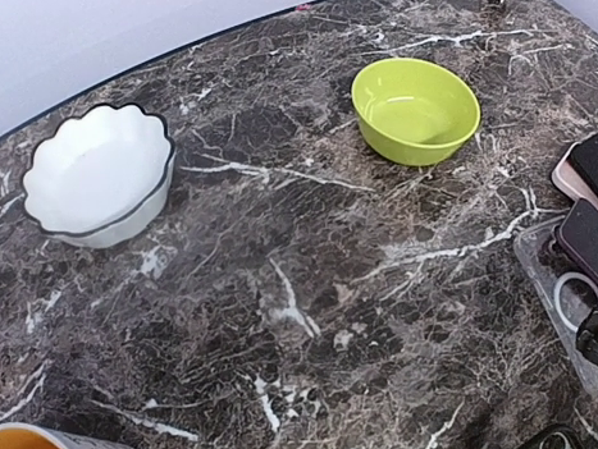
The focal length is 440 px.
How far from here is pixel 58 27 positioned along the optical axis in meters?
0.391

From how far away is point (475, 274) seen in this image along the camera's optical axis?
33.0 cm

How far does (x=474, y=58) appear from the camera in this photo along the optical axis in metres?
0.475

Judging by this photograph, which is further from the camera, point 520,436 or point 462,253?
point 462,253

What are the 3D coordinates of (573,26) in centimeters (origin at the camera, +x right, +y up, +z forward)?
(41.9, 31.1, 54.0)

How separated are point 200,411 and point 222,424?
0.058 ft

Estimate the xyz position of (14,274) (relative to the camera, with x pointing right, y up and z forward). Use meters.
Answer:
(-0.251, -0.041, 0.330)

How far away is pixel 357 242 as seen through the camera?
1.133 feet

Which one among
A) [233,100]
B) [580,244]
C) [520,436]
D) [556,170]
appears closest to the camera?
[520,436]

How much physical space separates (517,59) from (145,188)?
45.8 cm

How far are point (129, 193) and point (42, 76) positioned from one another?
0.210 m

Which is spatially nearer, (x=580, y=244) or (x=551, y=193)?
(x=580, y=244)

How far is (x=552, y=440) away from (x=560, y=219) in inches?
8.20

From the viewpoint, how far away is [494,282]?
12.86 inches

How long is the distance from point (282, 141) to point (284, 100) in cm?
5.6

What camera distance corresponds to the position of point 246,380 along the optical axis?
11.38 inches

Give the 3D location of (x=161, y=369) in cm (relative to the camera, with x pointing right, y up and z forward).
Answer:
(-9.8, -10.3, 29.2)

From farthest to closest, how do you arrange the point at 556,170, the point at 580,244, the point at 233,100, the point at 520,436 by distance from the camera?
the point at 233,100 > the point at 556,170 > the point at 580,244 > the point at 520,436

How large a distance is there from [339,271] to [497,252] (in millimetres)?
135

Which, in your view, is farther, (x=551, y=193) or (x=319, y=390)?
(x=551, y=193)

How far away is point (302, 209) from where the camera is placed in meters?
0.362

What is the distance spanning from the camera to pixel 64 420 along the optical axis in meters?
0.269

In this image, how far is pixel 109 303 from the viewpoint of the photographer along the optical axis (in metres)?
0.318
